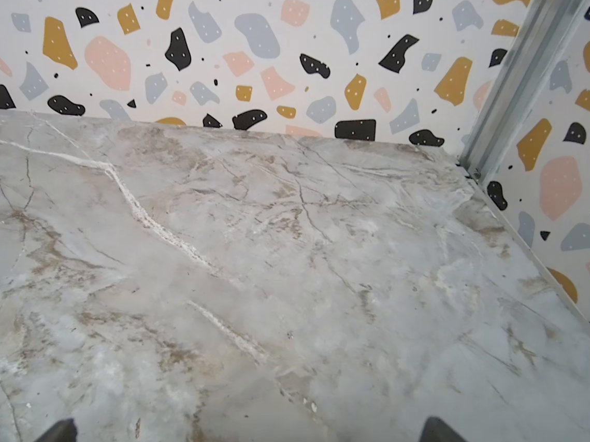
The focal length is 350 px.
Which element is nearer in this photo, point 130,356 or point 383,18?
point 130,356

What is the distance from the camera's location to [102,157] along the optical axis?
1.189 feet

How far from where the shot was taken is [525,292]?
309 mm

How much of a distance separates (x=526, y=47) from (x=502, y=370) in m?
0.358

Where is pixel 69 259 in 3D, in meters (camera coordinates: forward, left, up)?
(0.249, 0.176, -0.028)

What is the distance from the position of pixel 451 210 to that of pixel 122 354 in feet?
1.104

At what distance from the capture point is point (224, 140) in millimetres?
433

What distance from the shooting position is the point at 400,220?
1.182 ft

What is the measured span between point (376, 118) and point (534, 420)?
1.202ft

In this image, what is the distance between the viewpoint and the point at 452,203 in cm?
39.8

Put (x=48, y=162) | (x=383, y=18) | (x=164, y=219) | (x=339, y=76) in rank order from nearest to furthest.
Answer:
(x=164, y=219) → (x=48, y=162) → (x=383, y=18) → (x=339, y=76)

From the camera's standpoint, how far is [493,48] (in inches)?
18.19

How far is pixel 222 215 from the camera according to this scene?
12.62 inches

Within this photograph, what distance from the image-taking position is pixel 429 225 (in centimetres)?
36.2

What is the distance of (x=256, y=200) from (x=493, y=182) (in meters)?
0.346

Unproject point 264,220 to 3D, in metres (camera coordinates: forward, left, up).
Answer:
(0.326, 0.030, 0.000)

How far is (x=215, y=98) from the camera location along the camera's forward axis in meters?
0.459

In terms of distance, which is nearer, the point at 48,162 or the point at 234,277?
the point at 234,277

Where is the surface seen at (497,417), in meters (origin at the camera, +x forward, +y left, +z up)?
(0.219, -0.118, -0.110)

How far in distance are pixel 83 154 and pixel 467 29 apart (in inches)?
18.11

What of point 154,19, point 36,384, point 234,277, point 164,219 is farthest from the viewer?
point 154,19

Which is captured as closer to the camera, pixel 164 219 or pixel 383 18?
pixel 164 219

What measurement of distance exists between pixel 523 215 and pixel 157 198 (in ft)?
1.393
